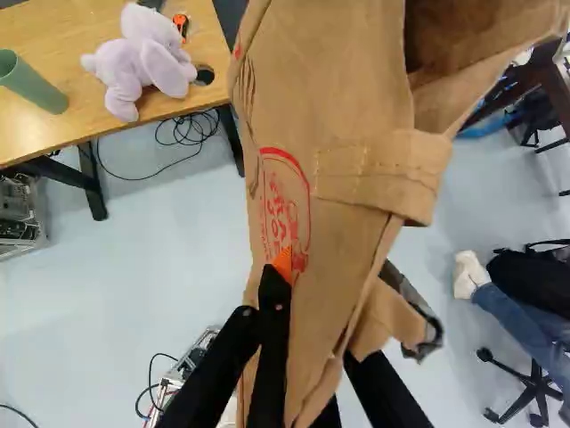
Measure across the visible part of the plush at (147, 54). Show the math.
True size ≈ 24.9 cm
Edges: (101, 81), (181, 36)
Size in the image = √((181 − 101)² + (81 − 36)²) = 92 px
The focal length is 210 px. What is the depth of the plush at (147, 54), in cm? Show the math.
Depth = focal length × true size / size in the image = 210 × 24.9 / 92 = 56.8 cm
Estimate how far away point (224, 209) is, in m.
1.347
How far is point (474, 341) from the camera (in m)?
1.351
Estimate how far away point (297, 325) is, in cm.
11.7
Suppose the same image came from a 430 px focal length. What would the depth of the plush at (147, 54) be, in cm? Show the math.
Depth = focal length × true size / size in the image = 430 × 24.9 / 92 = 116.4 cm
